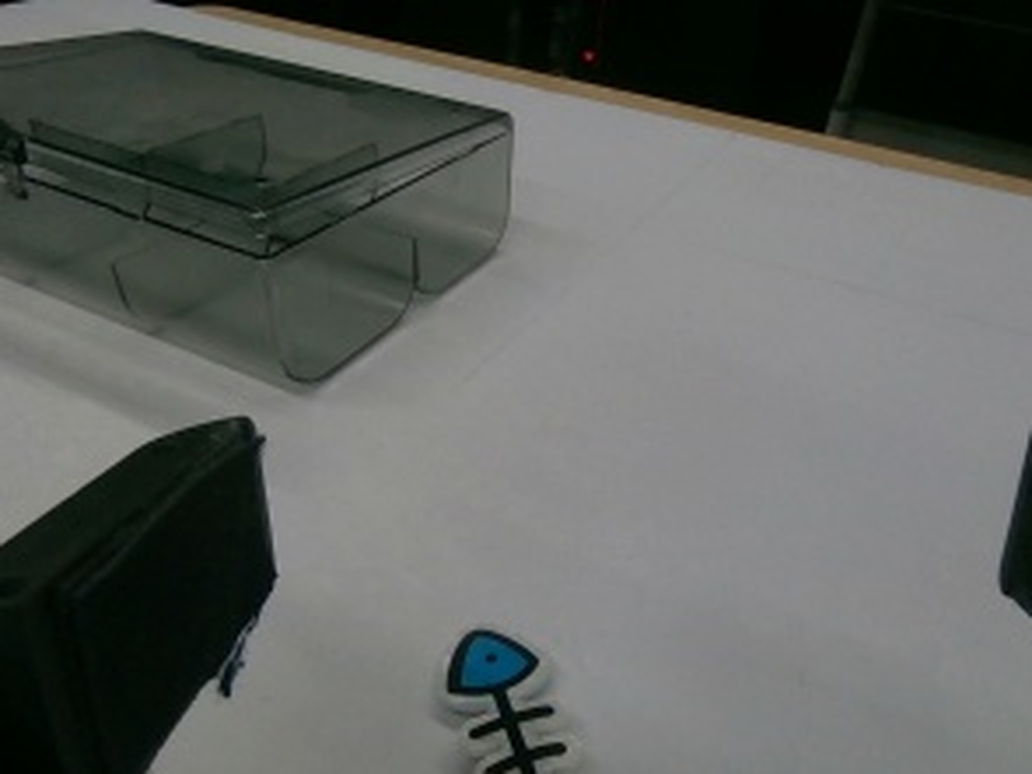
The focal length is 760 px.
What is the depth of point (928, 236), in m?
0.332
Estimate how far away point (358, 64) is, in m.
0.478
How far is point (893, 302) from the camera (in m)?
0.281
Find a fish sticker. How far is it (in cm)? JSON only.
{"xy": [498, 674], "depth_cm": 14.3}
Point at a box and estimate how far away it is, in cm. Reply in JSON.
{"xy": [225, 194], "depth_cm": 18.2}
